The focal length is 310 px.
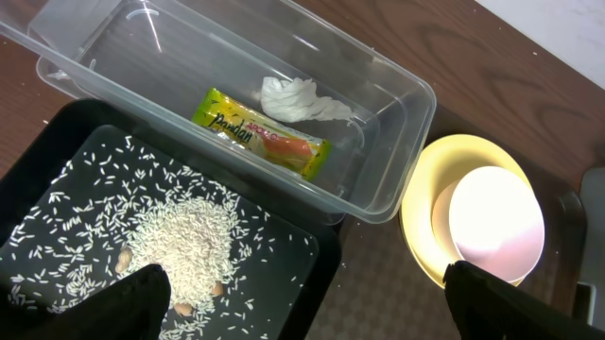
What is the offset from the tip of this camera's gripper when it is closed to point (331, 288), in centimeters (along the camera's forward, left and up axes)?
(21.6, -2.7, -8.6)

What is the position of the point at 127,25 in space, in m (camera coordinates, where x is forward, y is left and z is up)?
(0.312, 0.183, 0.150)

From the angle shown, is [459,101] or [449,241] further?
[459,101]

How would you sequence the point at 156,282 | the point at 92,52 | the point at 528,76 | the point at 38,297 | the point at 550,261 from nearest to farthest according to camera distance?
the point at 156,282 < the point at 38,297 < the point at 92,52 < the point at 550,261 < the point at 528,76

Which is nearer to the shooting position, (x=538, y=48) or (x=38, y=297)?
(x=38, y=297)

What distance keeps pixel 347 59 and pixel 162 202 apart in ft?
0.71

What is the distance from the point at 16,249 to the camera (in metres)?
0.26

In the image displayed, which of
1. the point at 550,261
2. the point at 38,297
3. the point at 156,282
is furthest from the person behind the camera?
the point at 550,261

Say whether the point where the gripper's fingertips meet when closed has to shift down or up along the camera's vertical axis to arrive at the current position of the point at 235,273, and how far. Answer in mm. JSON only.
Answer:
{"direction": "down", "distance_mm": 64}

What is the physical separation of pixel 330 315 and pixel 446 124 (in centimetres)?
26.4

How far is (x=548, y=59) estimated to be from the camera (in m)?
0.45

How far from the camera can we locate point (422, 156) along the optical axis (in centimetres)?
35.2

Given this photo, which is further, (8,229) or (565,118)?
(565,118)

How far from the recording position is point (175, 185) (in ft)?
0.96

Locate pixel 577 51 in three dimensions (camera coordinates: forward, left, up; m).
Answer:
(0.441, -0.394, 0.173)

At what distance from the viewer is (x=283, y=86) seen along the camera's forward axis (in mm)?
296

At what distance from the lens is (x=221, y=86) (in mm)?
324

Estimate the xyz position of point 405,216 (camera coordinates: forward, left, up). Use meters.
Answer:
(0.338, -0.110, -0.051)

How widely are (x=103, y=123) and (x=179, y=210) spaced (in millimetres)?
109

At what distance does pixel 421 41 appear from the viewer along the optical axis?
0.40 meters

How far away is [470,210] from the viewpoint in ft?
1.16

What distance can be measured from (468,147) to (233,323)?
324 millimetres

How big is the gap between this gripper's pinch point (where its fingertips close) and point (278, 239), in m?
0.22

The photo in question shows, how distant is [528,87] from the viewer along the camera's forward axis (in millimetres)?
432

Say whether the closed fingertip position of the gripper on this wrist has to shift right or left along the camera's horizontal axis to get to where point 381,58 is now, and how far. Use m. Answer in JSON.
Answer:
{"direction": "right", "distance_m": 0.064}

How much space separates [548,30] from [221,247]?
0.53m

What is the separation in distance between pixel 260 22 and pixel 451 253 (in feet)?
0.97
